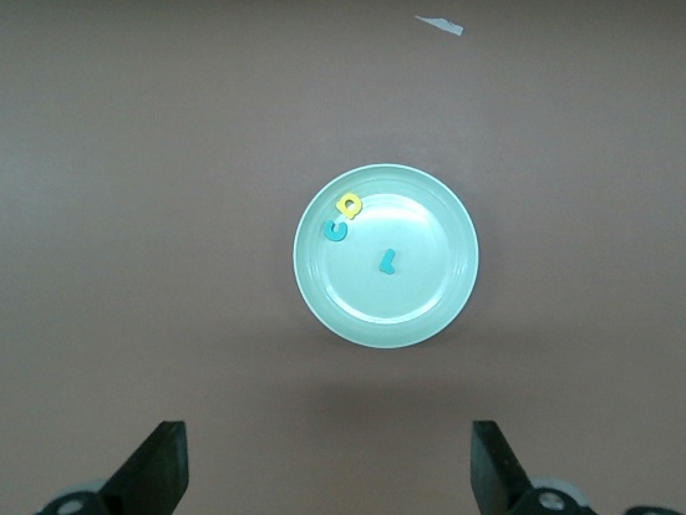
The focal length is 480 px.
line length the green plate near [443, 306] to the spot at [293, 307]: 17 centimetres
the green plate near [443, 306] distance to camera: 52 centimetres
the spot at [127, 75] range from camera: 57 centimetres
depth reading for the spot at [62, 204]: 58 centimetres
